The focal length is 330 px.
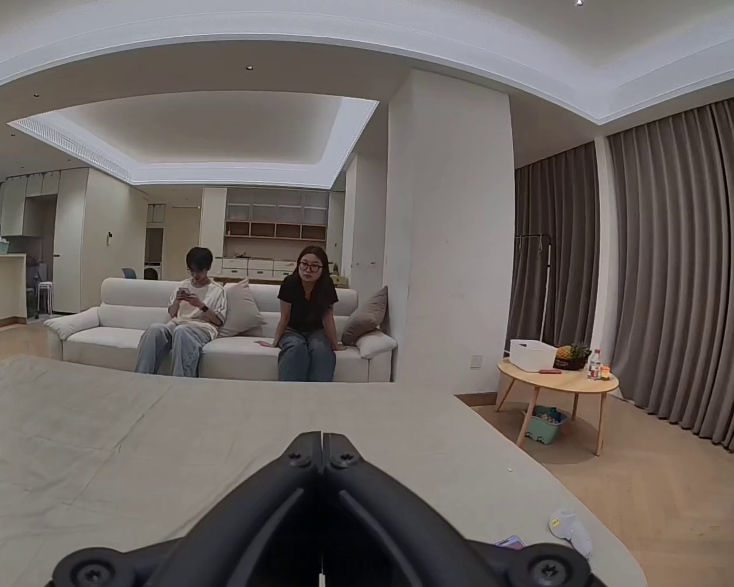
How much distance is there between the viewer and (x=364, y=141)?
355.7cm

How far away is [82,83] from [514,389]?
4.235 meters

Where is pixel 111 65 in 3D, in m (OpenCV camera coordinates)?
(-1.748, -1.679, 1.506)

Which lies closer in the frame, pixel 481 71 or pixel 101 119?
pixel 481 71

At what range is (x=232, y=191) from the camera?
213.45 inches

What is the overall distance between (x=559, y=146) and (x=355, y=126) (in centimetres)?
223.7

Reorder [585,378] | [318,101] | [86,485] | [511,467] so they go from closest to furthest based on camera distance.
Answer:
[86,485]
[511,467]
[585,378]
[318,101]

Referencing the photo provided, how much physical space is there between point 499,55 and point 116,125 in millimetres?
4297

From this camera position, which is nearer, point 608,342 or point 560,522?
point 560,522

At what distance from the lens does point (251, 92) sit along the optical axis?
282.0 cm

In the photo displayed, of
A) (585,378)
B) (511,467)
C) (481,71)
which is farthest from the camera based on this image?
(481,71)

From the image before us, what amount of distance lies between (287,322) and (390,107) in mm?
1930

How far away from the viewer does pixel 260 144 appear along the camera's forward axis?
4317 mm

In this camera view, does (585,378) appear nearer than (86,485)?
No

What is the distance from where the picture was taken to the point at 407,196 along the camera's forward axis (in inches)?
84.36

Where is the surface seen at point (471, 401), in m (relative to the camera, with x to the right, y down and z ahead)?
(0.787, 0.780, 2.300)

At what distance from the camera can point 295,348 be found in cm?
203.8

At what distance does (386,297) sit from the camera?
249.2 centimetres

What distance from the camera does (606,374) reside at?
5.280 ft

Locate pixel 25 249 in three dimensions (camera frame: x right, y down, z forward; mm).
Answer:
(-5626, -792, 3468)

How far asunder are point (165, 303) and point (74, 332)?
824 millimetres

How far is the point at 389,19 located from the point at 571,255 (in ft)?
9.123

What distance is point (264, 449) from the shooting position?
732 mm
